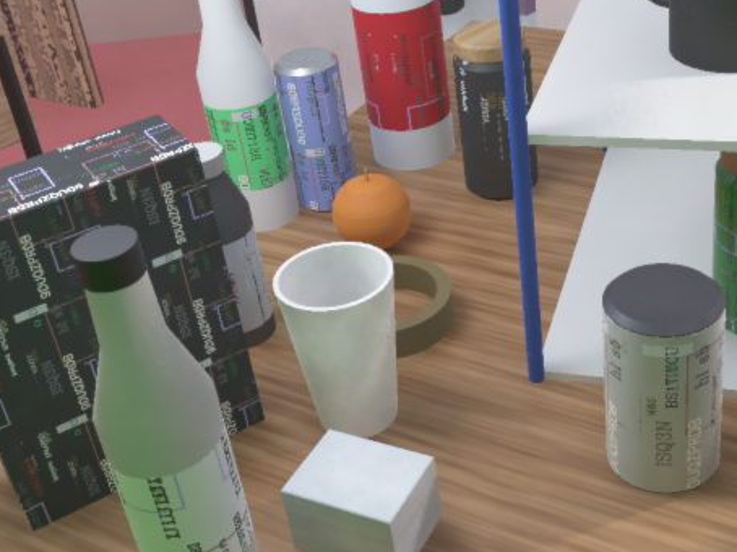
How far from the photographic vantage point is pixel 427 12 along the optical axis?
93.6 centimetres

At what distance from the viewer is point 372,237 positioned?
0.875m

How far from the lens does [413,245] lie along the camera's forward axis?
0.903 meters

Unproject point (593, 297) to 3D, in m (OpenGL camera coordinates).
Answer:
(0.162, -0.016, -0.799)

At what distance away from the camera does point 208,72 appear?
882mm

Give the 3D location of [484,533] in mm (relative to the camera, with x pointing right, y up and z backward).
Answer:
(66, -147, -640)

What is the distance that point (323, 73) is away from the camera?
2.936 feet

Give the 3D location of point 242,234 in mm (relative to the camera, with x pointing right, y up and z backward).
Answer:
(-86, 29, -774)

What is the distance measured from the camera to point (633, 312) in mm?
589

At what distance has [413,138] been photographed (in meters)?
0.990

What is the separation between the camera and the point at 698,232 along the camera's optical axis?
84.9 centimetres

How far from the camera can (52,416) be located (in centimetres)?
66.5
